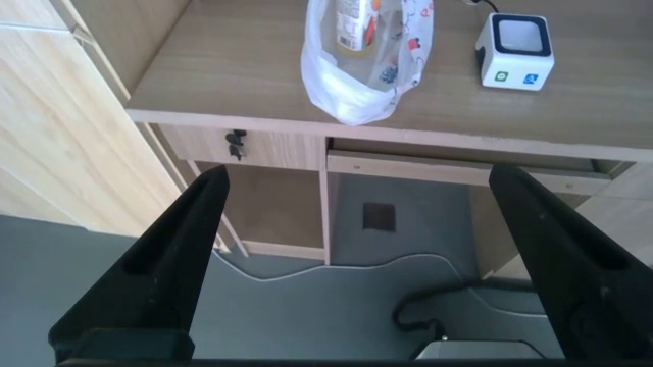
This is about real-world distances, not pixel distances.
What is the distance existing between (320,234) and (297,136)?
0.562 meters

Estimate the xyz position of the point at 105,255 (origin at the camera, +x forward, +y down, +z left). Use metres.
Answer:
(1.186, 0.228, 0.768)

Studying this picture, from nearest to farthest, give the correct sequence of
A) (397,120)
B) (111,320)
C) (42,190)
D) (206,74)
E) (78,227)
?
(111,320) < (397,120) < (206,74) < (42,190) < (78,227)

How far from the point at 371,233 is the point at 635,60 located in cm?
81.9

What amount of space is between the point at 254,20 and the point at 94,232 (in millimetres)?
1023

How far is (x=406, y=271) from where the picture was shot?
114.2cm

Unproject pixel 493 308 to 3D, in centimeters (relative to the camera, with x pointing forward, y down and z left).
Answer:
(107.8, 37.6, -53.4)

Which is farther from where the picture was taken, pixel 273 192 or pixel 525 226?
pixel 273 192

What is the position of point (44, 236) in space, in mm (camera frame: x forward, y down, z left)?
(1236, 167, 1024)

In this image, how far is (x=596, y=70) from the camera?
59.5cm

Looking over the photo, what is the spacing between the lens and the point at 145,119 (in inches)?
22.02

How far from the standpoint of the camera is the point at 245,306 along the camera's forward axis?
108.6 cm

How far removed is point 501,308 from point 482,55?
33.10 inches

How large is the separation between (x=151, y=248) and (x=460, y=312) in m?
1.149

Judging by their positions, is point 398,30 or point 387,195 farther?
point 387,195

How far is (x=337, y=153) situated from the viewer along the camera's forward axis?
2.022 ft

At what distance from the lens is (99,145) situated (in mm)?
702

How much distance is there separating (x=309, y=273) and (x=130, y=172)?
62.5cm

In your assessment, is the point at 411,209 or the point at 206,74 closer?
the point at 206,74

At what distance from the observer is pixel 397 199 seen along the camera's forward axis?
50.68 inches

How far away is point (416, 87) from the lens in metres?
0.570

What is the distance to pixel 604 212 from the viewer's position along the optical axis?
2.220 feet

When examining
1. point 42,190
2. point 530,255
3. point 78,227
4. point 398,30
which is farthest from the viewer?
point 78,227
